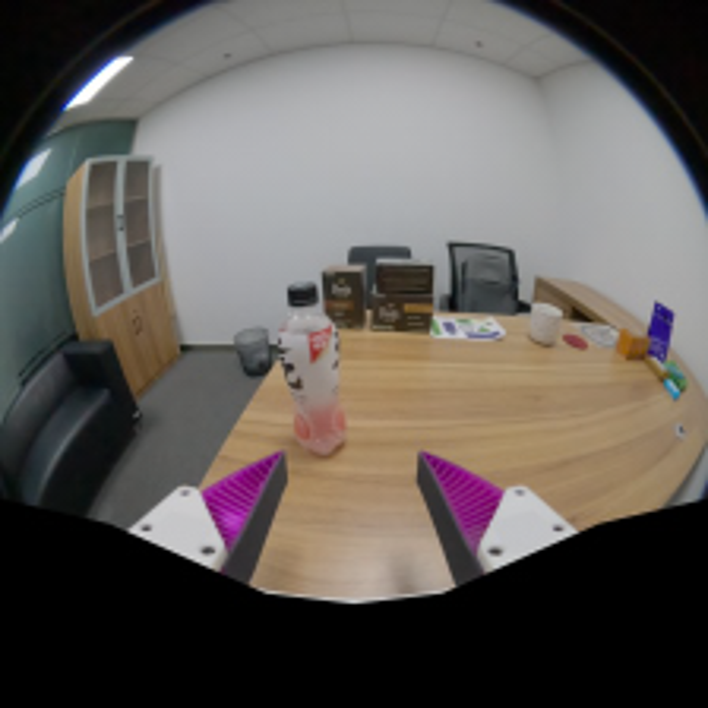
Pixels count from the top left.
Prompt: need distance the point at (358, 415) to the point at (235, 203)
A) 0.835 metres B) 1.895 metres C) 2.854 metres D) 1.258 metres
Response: B

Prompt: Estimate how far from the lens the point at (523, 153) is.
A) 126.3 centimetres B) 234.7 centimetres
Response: A

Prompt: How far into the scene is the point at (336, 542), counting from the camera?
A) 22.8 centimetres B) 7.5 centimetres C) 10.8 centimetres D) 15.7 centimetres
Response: A

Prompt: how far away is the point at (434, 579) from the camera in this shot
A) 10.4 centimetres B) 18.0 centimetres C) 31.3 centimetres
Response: B

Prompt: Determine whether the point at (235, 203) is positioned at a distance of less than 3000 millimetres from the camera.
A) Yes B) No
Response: A

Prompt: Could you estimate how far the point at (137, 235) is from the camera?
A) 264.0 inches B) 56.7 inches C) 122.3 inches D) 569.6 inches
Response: B

